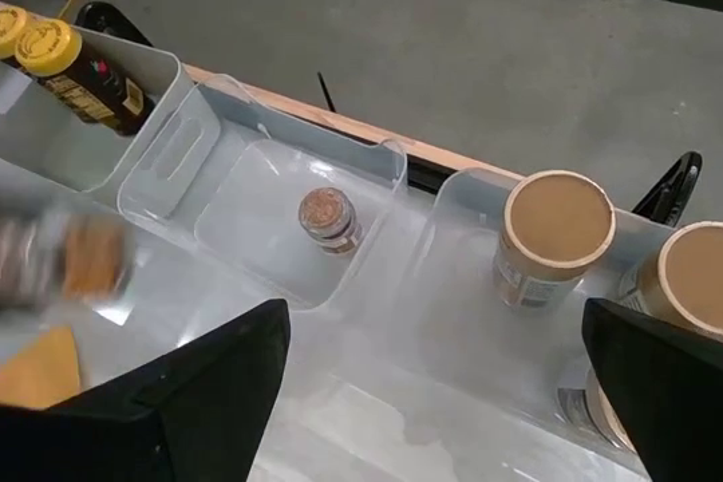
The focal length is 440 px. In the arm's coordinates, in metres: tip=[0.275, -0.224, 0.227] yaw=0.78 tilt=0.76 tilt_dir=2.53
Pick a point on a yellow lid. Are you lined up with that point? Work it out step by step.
Yellow lid: at (51, 40)
Spot straight below the gripper: (465, 384)
Gap right in the picture ≈ -0.324 m
Gap up in the picture ≈ 0.264 m
Picture right, in the arm's axes = (cos(yaw), sin(yaw)) = (cos(0.78), sin(0.78)) = (0.711, 0.703)
Picture up, in the arm's axes = (-sin(yaw), cos(yaw)) = (-0.703, 0.711)
Move = gap right · picture right + gap up · picture up = -0.324 · (0.711, 0.703) + 0.264 · (-0.703, 0.711) = (-0.416, -0.040) m
Goal = tip + move = (0.275, -0.224) + (-0.416, -0.040) = (-0.141, -0.264) m
Distance to move = √((-0.416)² + (-0.040)²) = 0.418 m
Lined up (within 0.02 m)? 0.418 ≥ 0.02, so no
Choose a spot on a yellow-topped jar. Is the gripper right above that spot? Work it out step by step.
Yellow-topped jar: at (85, 79)
Spot straight below the gripper: (465, 384)
Gap right in the picture ≈ -0.318 m
Gap up in the picture ≈ 0.251 m
Picture right, in the arm's axes = (cos(yaw), sin(yaw)) = (cos(0.78), sin(0.78)) = (0.711, 0.703)
Picture up, in the arm's axes = (-sin(yaw), cos(yaw)) = (-0.703, 0.711)
Move = gap right · picture right + gap up · picture up = -0.318 · (0.711, 0.703) + 0.251 · (-0.703, 0.711) = (-0.403, -0.045) m
Goal = tip + move = (0.275, -0.224) + (-0.403, -0.045) = (-0.128, -0.269) m
Distance to move = √((-0.403)² + (-0.045)²) = 0.406 m
Lined up (within 0.02 m)? 0.406 ≥ 0.02, so no
